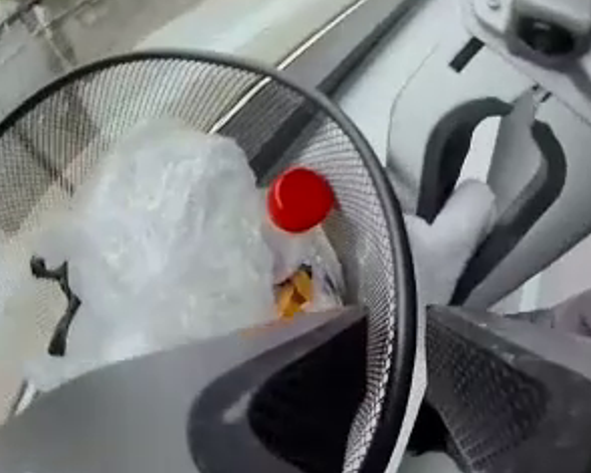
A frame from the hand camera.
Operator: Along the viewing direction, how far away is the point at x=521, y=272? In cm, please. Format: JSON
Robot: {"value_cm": 10.1}
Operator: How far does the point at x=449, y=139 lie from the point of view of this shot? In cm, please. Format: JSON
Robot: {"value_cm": 10.7}
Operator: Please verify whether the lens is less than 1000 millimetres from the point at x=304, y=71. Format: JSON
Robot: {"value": true}
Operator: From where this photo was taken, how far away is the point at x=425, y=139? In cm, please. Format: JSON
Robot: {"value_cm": 10.6}
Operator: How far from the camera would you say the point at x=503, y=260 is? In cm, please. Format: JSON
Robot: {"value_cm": 10.3}
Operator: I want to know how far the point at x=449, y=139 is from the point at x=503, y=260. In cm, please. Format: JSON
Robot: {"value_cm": 5.5}
